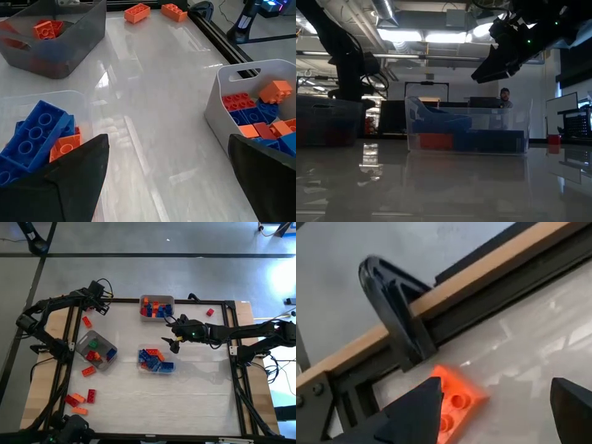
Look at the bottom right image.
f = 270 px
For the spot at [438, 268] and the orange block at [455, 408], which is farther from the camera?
Looks like the spot at [438, 268].
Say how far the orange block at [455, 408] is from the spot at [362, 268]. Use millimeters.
98 millimeters
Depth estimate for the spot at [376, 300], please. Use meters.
0.161 meters from the camera.
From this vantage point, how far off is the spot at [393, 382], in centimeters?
The spot at [393, 382] sits about 19.1 centimeters away.
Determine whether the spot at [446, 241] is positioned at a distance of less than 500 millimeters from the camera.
No
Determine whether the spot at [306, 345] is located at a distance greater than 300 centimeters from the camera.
No
